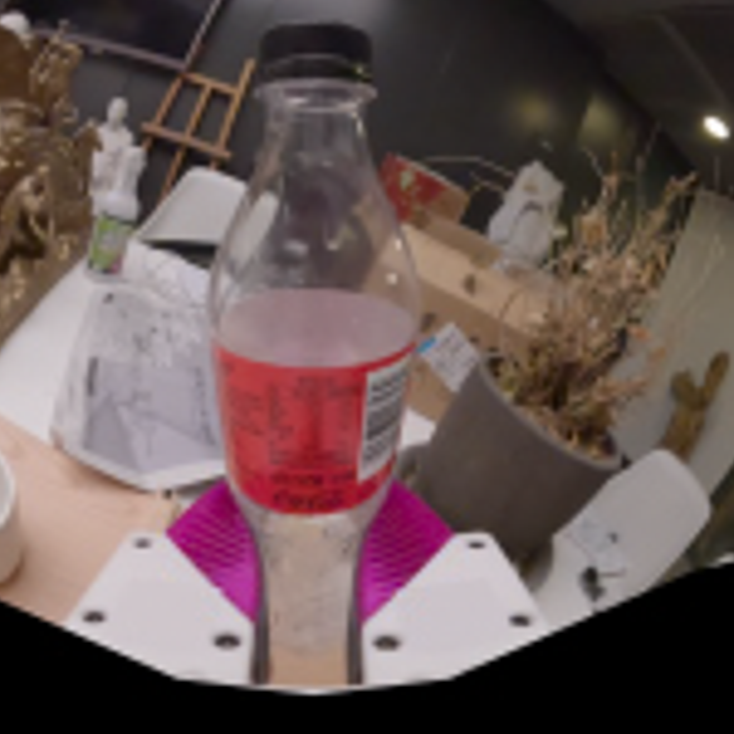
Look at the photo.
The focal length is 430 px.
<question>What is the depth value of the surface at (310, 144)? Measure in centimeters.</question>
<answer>About 8.0 cm.</answer>
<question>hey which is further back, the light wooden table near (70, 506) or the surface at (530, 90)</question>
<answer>The surface at (530, 90).</answer>
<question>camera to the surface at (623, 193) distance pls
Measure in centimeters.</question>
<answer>About 264.6 cm.</answer>
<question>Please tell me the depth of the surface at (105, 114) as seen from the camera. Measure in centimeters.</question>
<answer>About 167.3 cm.</answer>
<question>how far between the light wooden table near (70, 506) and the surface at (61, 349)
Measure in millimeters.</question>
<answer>About 240 mm.</answer>
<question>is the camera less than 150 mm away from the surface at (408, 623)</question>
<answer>Yes.</answer>
